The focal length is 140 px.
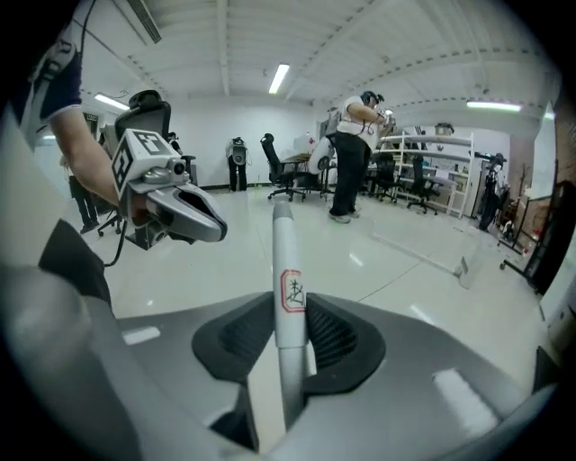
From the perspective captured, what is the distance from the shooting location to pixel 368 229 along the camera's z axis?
123.2 centimetres

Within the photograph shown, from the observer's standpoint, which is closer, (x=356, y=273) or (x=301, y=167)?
(x=356, y=273)

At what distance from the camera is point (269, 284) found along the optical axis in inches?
23.58

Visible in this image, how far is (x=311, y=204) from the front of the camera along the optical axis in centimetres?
200.3

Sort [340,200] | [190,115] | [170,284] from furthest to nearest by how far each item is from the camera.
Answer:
[190,115] > [340,200] > [170,284]

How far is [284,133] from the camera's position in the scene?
3.456 m

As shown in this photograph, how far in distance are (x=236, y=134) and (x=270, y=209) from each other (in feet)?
9.205

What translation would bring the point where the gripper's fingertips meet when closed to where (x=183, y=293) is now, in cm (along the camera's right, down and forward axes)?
(-48.5, 25.4, 37.3)

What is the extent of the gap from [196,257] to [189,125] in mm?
3820

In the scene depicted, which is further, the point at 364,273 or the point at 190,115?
the point at 190,115

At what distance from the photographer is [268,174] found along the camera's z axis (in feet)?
12.080

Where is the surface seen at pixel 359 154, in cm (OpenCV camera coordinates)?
(65.2, -69.3, 113.8)

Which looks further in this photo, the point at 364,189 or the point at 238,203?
the point at 364,189

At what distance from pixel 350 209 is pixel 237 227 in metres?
1.283

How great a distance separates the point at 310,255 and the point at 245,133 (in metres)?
3.732

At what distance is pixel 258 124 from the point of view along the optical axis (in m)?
3.133

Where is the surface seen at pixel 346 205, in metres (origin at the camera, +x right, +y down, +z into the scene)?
(0.580, -0.220, 1.384)

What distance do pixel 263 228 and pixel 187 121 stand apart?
381.4cm

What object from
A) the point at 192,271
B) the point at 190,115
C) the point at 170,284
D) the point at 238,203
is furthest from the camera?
the point at 190,115

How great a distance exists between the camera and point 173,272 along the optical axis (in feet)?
1.918

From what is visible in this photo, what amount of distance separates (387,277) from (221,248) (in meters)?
1.039

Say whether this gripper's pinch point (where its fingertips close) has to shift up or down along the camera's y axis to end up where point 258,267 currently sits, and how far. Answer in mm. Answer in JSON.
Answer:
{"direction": "down", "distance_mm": 172}

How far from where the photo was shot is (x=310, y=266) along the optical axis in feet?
2.419

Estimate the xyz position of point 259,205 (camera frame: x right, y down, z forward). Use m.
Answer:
(-0.458, -0.293, 1.885)

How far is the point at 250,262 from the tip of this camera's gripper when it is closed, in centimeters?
69.5

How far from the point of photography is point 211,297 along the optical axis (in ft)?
1.630

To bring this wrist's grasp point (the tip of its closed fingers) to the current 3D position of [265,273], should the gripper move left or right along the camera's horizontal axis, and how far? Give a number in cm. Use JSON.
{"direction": "left", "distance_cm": 12.7}
